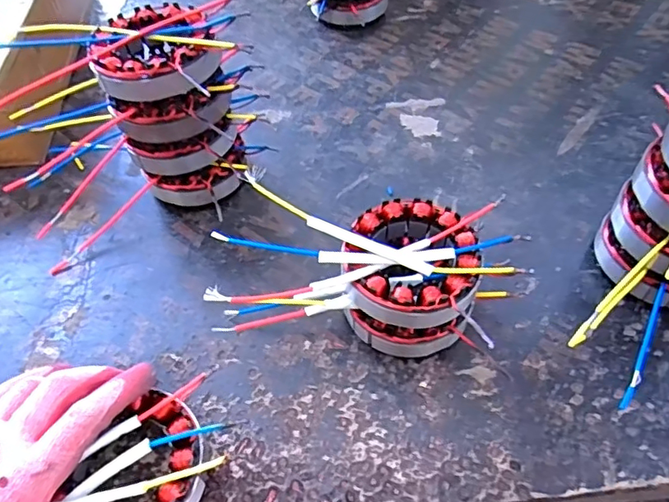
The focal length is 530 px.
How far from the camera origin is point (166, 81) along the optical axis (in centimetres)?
34.8

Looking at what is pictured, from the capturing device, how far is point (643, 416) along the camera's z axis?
32.6cm

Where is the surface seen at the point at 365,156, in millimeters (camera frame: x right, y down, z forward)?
(28, -84, 477)

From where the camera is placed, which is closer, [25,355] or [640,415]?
[640,415]

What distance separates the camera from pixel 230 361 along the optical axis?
361 mm

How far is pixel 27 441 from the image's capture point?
26.7 centimetres

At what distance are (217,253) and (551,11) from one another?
475 mm

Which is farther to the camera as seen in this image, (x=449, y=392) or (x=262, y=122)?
(x=262, y=122)

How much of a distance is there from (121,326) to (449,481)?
0.796ft

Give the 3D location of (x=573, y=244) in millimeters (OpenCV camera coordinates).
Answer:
(182, -5, 406)

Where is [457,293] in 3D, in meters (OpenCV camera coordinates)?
(0.071, 0.025, 0.310)

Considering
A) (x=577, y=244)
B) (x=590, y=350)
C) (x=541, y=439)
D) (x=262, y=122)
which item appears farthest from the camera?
(x=262, y=122)

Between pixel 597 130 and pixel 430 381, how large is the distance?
294mm

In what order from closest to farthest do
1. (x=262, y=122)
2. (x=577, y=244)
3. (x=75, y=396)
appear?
(x=75, y=396) → (x=577, y=244) → (x=262, y=122)

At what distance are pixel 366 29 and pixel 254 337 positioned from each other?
391 millimetres

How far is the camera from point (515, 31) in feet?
1.91

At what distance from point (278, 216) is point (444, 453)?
0.733 feet

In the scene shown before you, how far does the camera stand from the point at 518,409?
332mm

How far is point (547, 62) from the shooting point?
0.55 meters

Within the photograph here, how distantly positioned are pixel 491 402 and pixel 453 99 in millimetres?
305

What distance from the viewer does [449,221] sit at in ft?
1.13

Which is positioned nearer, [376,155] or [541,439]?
[541,439]

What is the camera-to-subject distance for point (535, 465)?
0.31 meters
